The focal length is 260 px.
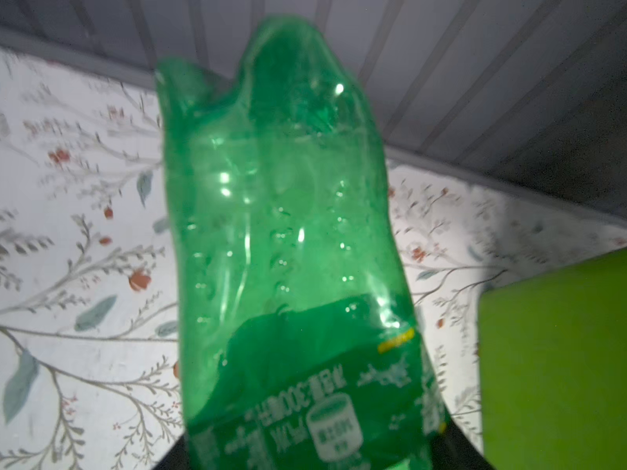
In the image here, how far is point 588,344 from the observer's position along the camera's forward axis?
6.78 inches

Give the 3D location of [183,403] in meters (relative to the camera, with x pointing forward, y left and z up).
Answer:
(0.192, 0.093, -0.113)

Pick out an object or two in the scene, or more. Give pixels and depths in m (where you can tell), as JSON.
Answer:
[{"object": "crumpled green bottle", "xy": [286, 227]}, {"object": "bin", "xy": [595, 346], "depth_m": 0.168}]

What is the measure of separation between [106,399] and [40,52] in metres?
0.32

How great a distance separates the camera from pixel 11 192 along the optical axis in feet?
0.71

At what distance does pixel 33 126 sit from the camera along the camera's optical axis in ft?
0.78

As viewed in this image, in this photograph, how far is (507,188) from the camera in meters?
0.36

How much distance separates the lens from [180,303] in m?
0.21

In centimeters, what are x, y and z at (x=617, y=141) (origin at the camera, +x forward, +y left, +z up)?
(30.1, -35.8, 10.3)

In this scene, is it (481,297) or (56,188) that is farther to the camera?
(481,297)

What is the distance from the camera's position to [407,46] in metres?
0.25

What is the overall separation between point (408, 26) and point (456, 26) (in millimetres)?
40

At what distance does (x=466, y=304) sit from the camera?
10.93 inches

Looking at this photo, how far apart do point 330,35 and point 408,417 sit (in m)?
0.28

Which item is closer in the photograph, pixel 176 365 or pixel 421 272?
pixel 176 365

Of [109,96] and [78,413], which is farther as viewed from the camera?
[109,96]

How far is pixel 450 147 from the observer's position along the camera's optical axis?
346 millimetres

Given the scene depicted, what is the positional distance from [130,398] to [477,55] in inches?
15.39
